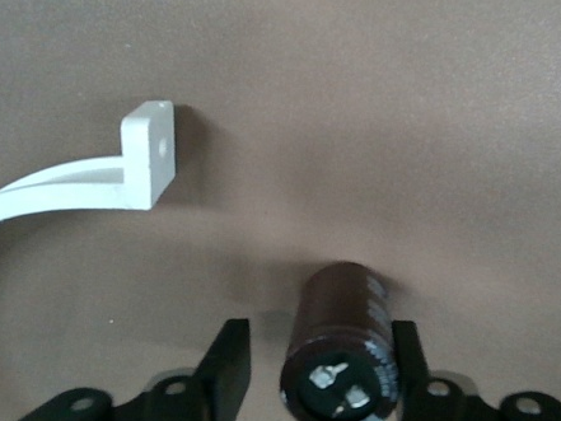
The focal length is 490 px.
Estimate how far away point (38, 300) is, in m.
0.16
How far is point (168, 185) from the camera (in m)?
0.15
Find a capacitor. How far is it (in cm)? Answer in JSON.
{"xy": [339, 347], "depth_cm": 11.7}
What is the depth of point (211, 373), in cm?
12.6
